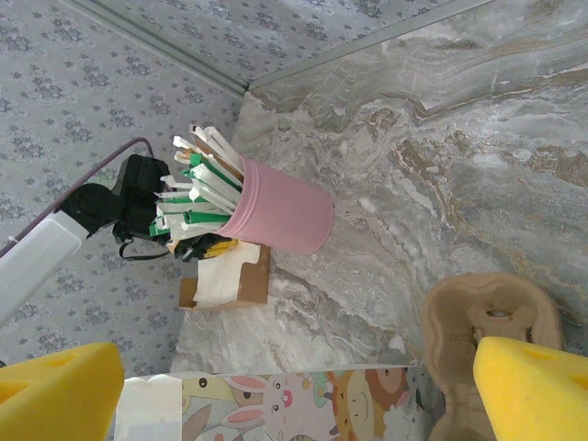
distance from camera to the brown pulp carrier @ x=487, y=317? 326 mm
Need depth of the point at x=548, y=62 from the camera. 353 mm
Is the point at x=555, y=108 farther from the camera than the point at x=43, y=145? no
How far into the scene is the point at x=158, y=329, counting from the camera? 822 mm
